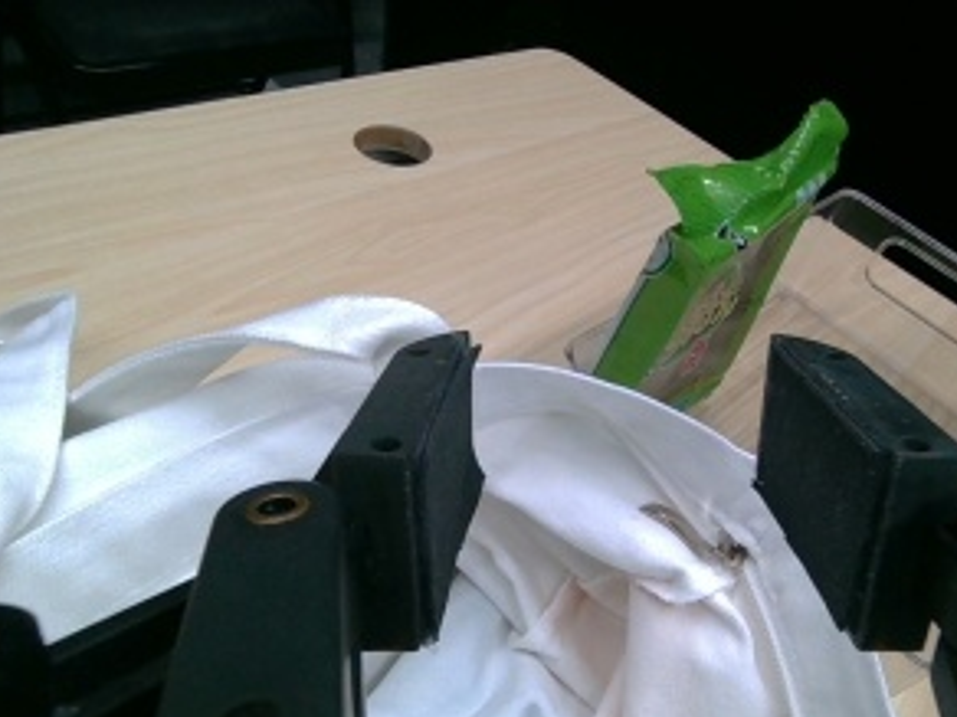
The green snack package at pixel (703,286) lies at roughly 22.0 cm from the camera.
